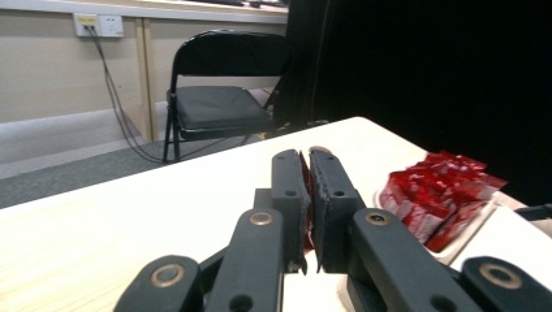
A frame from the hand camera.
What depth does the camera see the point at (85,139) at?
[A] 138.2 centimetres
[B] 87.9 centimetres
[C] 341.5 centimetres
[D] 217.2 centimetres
A
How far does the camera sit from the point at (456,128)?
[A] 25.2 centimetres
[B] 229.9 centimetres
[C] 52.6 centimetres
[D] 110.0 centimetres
D
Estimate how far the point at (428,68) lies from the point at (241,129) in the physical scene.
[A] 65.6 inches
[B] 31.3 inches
B
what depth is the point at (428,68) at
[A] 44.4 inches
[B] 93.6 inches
A
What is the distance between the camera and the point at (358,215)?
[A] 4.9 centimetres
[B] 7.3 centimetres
B
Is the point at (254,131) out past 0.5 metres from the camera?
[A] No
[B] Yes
B
